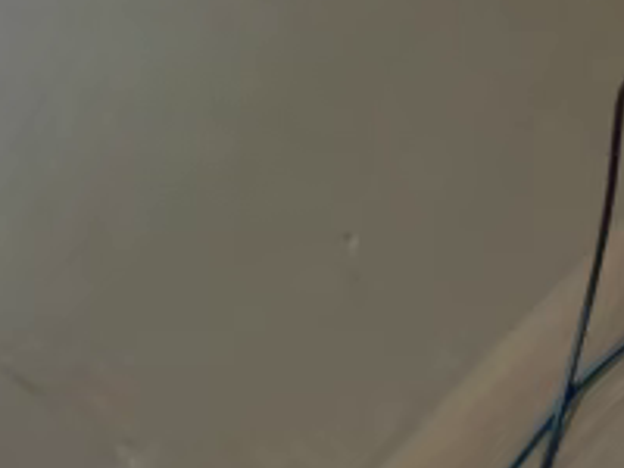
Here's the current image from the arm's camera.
[request] What is the true 3D distance from point (x=375, y=210) to point (x=107, y=166)? A rough figure will do. Reply in plain English.
[reply] Looks like 0.16 metres.
[request] how far is it point (x=497, y=182) to point (x=326, y=382)
A rough figure will do. Reply in plain English.
[reply] Around 0.17 metres.
[request] What's the camera depth reading for point (x=107, y=166)? A rough figure will do. Reply in plain English.
[reply] The depth is 0.62 metres.
[request] From this vantage point, how far off is point (x=522, y=241)? A rough figure will do. Reply in plain English.
[reply] It's 0.63 metres away.
[request] distance from camera to point (x=347, y=447)? A rough figure will do. Reply in plain English.
[reply] Roughly 0.66 metres from the viewpoint.
[request] distance from camera to point (x=375, y=210)? A rough figure will do. Reply in plain English.
[reply] Somewhere near 0.63 metres.
[request] Report the depth value at point (x=326, y=382). A rough figure will do. Reply in plain English.
[reply] It's 0.65 metres away.
